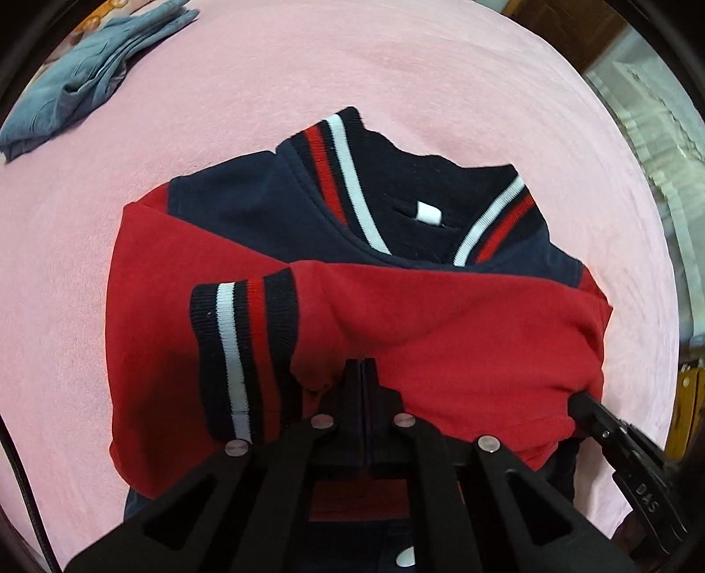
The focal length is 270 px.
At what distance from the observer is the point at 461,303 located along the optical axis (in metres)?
0.10

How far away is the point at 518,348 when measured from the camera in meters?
0.11

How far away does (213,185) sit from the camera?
0.11 meters

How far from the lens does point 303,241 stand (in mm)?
114

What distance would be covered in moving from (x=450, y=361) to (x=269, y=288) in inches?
3.07

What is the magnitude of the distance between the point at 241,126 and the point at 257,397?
0.14 meters

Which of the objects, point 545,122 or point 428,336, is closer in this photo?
point 428,336

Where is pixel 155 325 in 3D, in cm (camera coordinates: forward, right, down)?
(9.4, -8.3, 1.2)

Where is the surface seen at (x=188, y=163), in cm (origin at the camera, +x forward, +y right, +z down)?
(11.2, -8.5, -7.2)

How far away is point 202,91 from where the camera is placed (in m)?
0.12

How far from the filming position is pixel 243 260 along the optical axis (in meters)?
0.11

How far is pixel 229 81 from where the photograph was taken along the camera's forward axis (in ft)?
0.42

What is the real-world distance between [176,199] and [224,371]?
87 mm

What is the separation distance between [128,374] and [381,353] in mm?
112

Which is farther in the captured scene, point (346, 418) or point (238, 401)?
point (238, 401)

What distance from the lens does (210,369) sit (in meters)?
0.10

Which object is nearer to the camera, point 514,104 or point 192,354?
point 192,354
